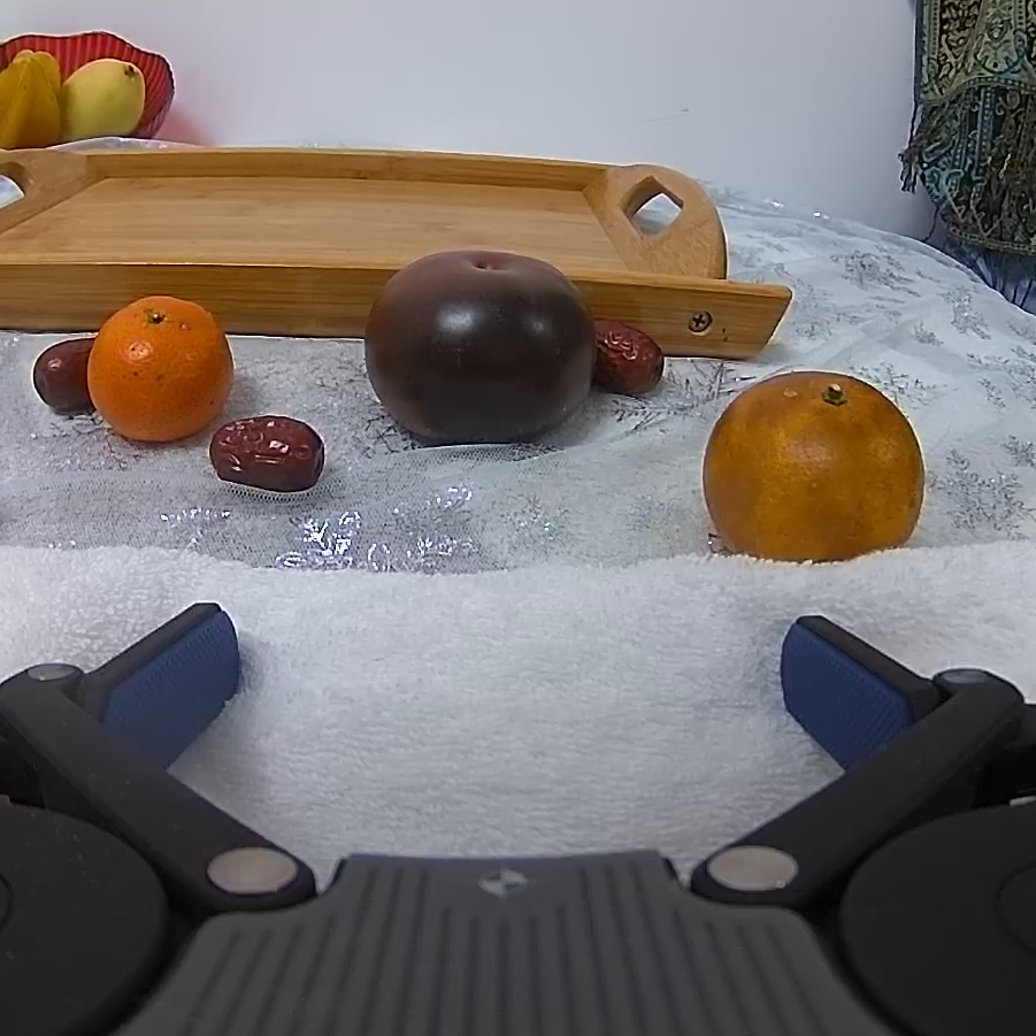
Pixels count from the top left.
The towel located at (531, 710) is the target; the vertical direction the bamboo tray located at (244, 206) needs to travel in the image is down.
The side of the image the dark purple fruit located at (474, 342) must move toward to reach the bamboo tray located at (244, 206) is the left.
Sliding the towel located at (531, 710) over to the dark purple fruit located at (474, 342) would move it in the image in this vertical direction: up.
